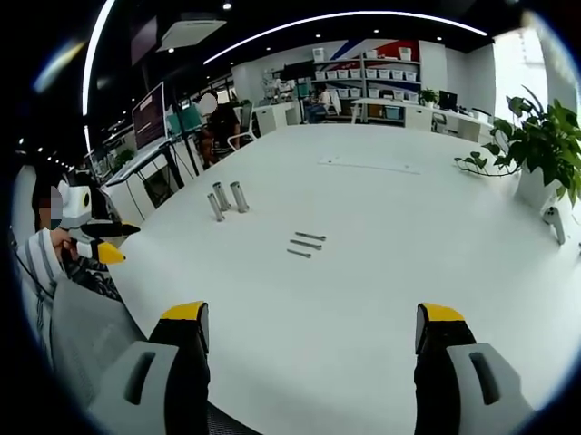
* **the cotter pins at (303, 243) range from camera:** 30 cm.
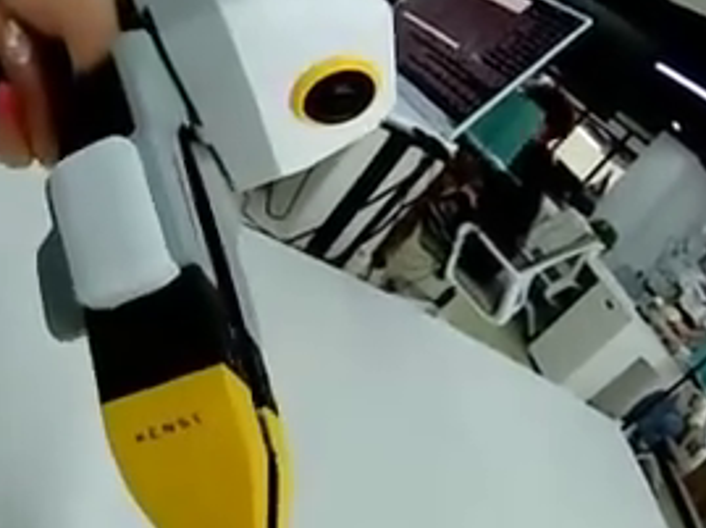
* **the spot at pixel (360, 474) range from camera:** 39 cm.
